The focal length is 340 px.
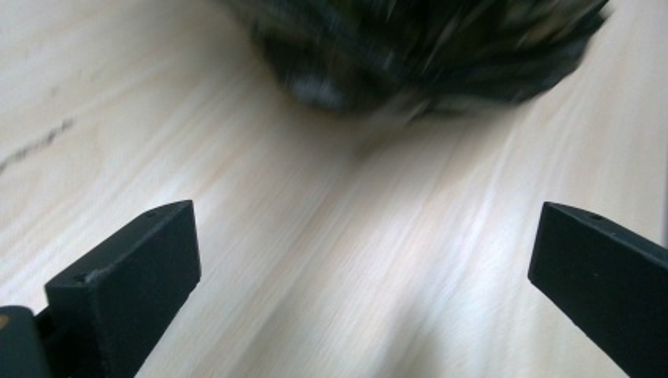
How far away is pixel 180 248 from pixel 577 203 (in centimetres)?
17.8

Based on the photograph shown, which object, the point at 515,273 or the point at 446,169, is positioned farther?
the point at 446,169

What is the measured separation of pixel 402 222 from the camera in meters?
0.152

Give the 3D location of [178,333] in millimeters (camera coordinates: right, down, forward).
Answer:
(-55, 51, 121)

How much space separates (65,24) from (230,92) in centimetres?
10.7

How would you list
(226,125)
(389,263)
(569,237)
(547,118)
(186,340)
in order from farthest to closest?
(547,118) → (226,125) → (389,263) → (186,340) → (569,237)

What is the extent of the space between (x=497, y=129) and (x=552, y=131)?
0.033m

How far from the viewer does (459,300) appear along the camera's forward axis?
137 millimetres

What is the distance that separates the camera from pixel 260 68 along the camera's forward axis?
19.0cm

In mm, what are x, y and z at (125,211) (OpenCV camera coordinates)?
(-87, 9, 141)

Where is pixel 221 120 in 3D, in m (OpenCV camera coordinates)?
(-0.056, -0.034, 0.169)

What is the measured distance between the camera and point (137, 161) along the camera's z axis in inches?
6.03

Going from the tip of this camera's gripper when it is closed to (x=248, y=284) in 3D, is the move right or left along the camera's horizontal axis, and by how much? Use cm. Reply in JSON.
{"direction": "left", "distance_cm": 4.3}

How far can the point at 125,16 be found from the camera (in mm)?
200

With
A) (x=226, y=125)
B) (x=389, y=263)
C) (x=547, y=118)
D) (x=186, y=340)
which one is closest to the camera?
(x=186, y=340)

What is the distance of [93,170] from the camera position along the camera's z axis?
0.149m

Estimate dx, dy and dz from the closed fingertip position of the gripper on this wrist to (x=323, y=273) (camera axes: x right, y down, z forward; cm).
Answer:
(-1.4, 2.6, 2.4)

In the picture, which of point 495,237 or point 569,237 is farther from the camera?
point 495,237

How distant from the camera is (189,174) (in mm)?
153

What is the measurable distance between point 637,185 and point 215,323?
21.3cm

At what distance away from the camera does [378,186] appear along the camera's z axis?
0.160m

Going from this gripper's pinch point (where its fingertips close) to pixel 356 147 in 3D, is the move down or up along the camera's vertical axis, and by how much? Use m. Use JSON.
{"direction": "up", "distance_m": 0.028}

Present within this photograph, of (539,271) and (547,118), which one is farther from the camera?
(547,118)

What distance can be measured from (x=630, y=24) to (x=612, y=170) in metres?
0.151

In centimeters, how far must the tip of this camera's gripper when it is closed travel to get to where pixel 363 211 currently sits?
3.9

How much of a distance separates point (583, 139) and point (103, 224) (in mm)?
241

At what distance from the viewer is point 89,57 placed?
18.1 centimetres
